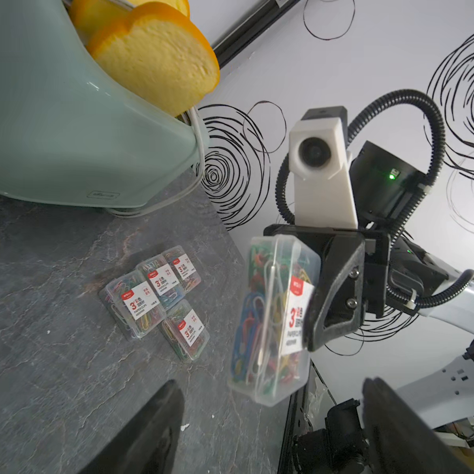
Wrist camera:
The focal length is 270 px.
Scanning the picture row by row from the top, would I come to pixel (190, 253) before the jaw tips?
yes
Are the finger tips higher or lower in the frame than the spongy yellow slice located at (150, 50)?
lower
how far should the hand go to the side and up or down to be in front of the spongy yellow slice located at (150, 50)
left: 106 millimetres, then up: 122 millimetres
